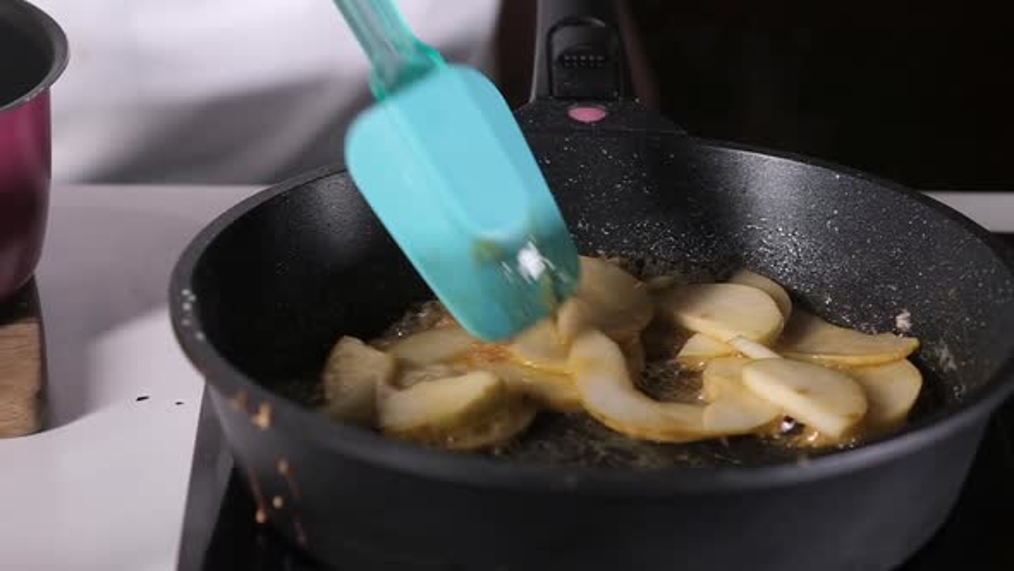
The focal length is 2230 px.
From the viewpoint of this photo, the sliced pear near <454, 411> is 0.753 m away.
The spatula head near <466, 200> sits 0.756 m from the camera.
The camera's distance to the point at <997, 449> comes out to 0.780 m.
The actual distance between the spatula head near <466, 200> and the sliced pear near <454, 411> is close to 0.072 m.
The point at <238, 231> is at a depth of 0.792 m.
The camera sees the point at <384, 365> at a depth of 0.802 m.
In this image, the depth of the point at <674, 147> is roughly 0.867 m.
